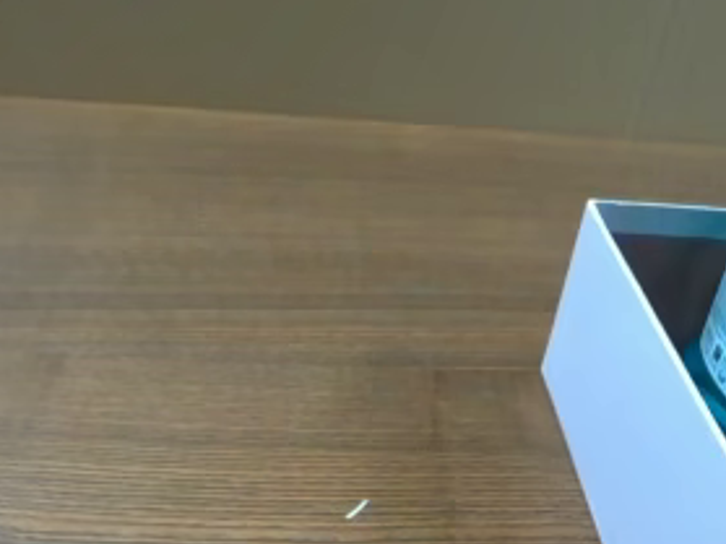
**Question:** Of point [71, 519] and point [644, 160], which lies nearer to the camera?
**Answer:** Point [71, 519]

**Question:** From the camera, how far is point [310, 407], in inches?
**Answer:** About 14.3 inches

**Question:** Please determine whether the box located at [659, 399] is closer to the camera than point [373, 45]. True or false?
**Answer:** True

